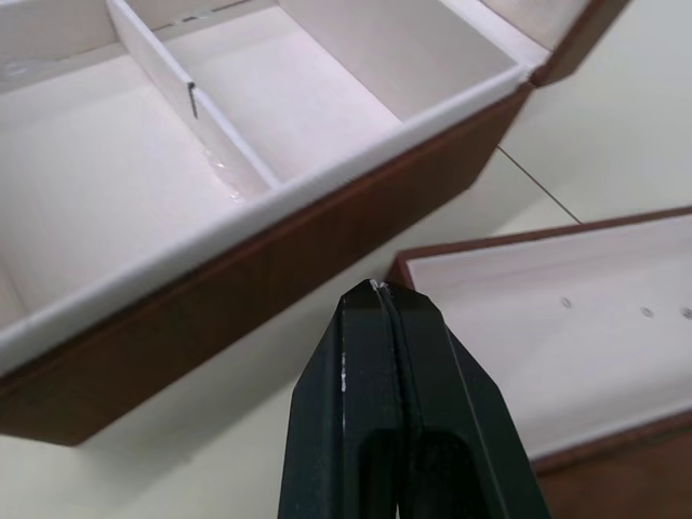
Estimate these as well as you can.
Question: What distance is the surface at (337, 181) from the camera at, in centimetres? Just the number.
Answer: 10.5

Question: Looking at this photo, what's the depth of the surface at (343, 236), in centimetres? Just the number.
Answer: 12.4

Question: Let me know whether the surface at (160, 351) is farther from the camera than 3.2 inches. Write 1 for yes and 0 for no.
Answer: 1

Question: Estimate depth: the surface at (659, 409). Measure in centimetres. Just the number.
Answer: 12.4

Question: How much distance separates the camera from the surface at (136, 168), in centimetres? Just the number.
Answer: 15.5

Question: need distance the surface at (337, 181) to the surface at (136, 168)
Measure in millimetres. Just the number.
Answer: 91

